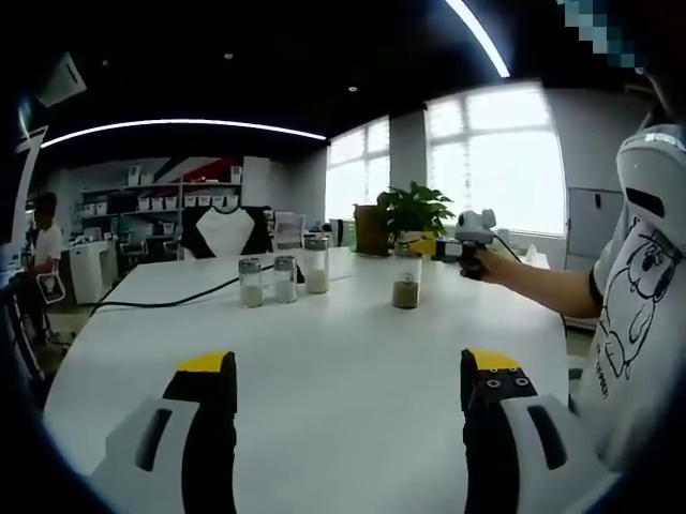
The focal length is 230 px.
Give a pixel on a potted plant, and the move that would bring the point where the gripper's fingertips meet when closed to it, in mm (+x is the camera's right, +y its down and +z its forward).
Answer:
(413, 213), offset (295, -240, 882)

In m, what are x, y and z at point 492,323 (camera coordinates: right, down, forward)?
(0.250, 0.122, 0.325)

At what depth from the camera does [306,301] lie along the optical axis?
1.483 ft

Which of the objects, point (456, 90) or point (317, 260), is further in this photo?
point (456, 90)

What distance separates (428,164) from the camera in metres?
2.642

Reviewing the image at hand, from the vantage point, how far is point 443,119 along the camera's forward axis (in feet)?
7.830

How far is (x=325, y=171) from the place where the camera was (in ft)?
14.582

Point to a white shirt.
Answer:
(643, 289)

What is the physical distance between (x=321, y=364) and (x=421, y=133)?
3148 millimetres

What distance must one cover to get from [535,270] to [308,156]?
5288 mm

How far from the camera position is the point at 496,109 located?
1.805 m

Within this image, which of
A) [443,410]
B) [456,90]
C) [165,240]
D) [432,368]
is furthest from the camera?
[165,240]

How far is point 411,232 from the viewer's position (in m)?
1.020

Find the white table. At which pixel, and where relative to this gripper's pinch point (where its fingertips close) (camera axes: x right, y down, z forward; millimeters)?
[322, 343], offset (-35, 70, 165)

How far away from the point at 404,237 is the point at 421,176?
6.774ft

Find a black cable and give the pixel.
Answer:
[161,304]

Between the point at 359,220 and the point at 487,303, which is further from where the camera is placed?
the point at 359,220

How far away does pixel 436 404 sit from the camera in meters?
0.167

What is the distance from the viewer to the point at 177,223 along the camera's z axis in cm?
368.4

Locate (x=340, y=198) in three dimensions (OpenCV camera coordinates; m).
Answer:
(-0.183, -1.051, 4.161)

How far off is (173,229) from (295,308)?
4.852 metres
